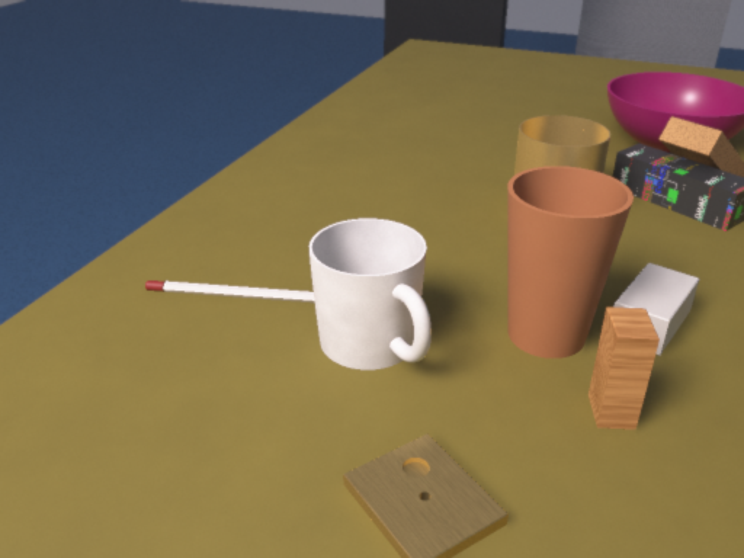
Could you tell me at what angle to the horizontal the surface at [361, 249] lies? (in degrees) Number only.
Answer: 87
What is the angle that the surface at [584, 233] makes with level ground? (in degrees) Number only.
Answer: 84
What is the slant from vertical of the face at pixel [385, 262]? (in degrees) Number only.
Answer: 3
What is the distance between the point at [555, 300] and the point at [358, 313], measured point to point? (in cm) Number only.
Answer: 12.0
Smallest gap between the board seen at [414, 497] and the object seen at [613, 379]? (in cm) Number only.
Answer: 8.8
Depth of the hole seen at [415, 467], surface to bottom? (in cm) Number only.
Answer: 0.3
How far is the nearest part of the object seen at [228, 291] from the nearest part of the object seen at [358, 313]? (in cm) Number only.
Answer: 1.4
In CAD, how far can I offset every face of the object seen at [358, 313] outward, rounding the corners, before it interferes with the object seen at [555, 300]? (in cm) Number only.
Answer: 5.2
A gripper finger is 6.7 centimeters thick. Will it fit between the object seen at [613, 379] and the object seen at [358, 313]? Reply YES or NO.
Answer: YES
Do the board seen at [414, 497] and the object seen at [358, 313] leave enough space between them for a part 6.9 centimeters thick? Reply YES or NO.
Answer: NO
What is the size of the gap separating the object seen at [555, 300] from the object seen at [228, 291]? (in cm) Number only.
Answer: 11.8
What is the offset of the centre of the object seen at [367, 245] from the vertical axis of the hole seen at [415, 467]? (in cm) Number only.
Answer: 12.4
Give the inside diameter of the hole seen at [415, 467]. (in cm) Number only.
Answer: 1.4
